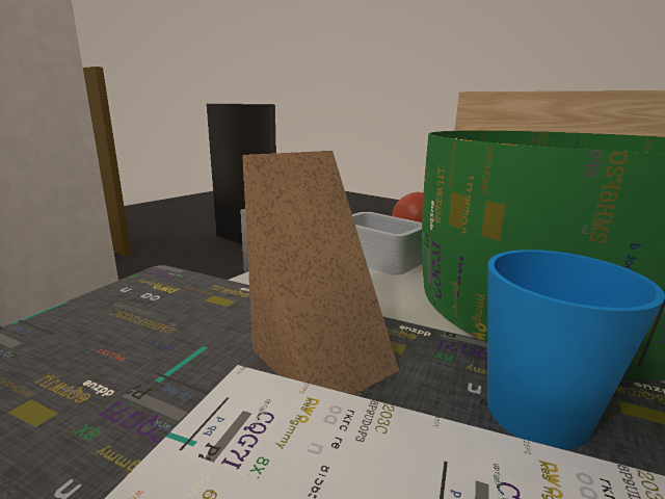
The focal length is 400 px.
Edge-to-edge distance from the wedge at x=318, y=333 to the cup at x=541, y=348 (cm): 5.5
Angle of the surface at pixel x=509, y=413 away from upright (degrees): 8
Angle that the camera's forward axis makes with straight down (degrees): 71
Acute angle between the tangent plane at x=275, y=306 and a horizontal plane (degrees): 90
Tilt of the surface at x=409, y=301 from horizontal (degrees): 0
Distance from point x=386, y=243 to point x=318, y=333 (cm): 20.0
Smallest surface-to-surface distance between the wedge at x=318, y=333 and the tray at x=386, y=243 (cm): 12.5
